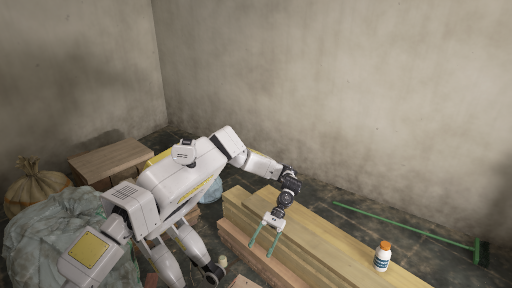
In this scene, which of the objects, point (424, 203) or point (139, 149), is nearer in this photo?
point (424, 203)

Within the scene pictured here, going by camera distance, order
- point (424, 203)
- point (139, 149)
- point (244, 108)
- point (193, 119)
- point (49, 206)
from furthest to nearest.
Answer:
point (193, 119)
point (244, 108)
point (139, 149)
point (424, 203)
point (49, 206)

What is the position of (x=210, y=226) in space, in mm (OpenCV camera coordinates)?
(-405, 735, 2918)

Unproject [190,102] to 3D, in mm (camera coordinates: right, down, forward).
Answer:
(-840, -532, 4202)

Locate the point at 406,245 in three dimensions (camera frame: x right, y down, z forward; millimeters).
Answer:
(1258, 848, 2738)

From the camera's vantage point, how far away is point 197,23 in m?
3.598

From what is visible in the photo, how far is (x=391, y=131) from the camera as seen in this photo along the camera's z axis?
2858mm

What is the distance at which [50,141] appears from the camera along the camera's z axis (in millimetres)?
3356

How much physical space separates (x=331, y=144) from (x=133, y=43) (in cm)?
254.7

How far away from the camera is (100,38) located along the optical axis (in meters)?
3.485

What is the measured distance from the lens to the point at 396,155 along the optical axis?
9.587 feet

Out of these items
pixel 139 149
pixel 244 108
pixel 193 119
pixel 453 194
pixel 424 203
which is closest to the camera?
pixel 453 194

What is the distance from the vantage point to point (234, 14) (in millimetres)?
3279

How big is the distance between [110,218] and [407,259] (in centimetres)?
233.0

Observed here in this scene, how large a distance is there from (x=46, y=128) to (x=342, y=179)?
3.034m

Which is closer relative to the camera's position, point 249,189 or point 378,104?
point 378,104

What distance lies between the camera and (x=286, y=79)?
324.6 cm

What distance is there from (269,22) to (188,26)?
1084 millimetres

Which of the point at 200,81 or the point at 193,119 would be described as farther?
the point at 193,119

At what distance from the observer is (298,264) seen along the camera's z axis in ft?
7.316

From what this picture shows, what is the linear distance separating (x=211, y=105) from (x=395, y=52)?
7.184ft

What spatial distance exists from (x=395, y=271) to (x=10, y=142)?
11.228ft

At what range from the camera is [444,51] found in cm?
238.7
